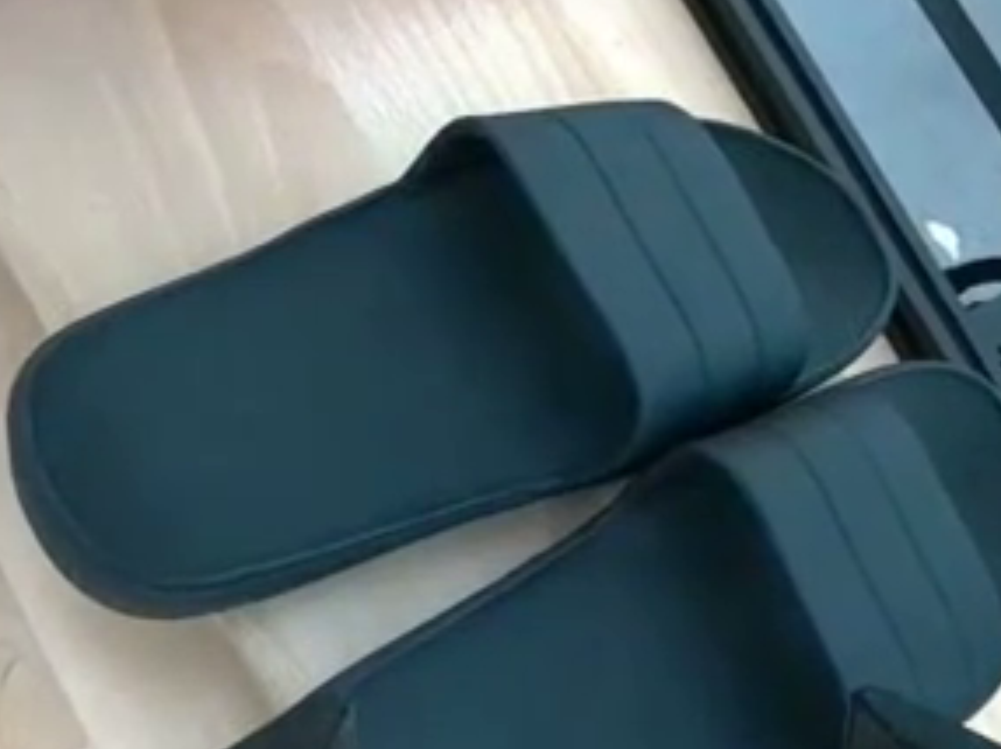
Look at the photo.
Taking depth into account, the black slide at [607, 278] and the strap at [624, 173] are 3.0 cm apart.
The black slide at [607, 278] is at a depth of 26.5 cm.
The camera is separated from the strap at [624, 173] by 27.5 cm.
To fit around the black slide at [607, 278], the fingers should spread 8.7 cm.
